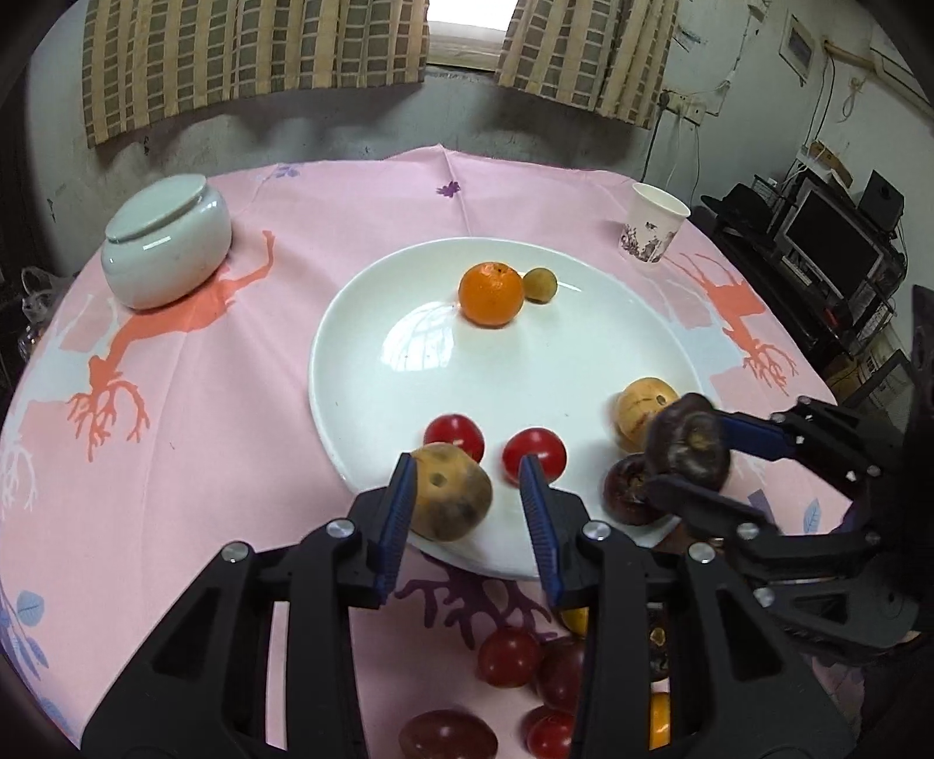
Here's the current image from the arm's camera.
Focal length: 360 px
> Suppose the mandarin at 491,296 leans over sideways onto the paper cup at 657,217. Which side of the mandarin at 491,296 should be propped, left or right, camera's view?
right
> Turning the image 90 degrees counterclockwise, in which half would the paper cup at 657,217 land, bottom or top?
top
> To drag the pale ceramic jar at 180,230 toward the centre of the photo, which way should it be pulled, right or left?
right
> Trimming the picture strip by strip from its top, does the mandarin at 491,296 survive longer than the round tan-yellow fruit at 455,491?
no
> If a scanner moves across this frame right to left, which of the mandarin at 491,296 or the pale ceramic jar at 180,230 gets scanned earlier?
the mandarin
